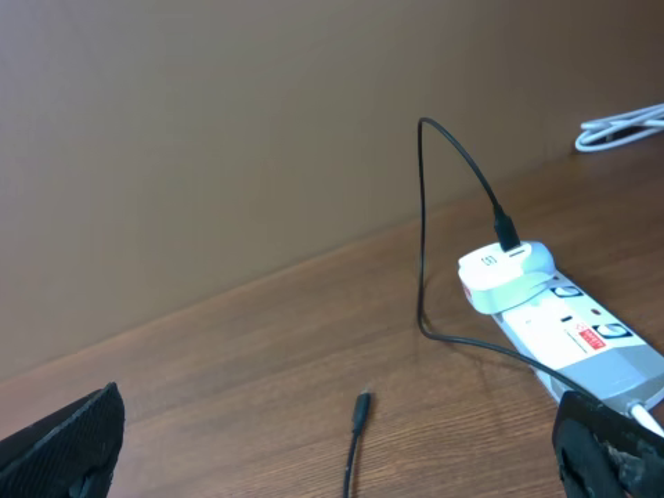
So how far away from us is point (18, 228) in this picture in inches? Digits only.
24.4

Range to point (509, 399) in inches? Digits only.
12.0

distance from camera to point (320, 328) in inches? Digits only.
18.9

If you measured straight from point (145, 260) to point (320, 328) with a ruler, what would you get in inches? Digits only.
12.3

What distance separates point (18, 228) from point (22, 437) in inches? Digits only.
26.5

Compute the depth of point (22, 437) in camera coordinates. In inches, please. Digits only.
2.8

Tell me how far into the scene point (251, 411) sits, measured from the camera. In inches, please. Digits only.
16.0

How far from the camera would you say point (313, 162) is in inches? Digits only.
23.4

